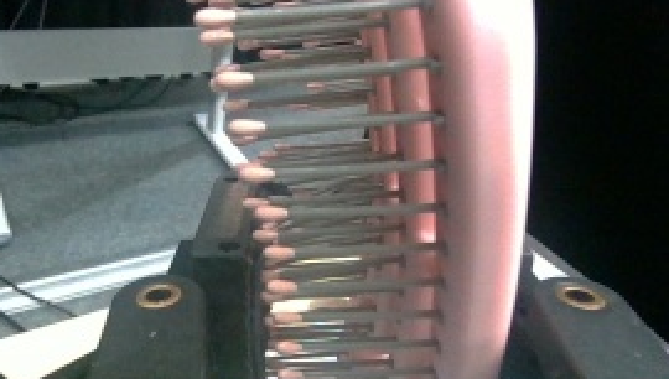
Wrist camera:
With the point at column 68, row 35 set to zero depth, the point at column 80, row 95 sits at 48 cm.
